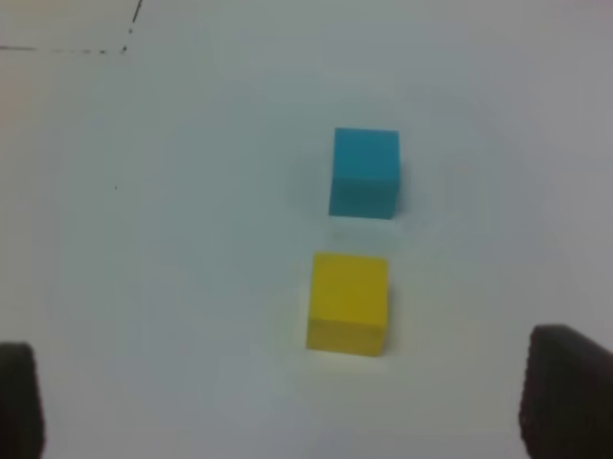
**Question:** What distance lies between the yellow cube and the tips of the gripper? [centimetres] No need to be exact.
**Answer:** ~24 cm

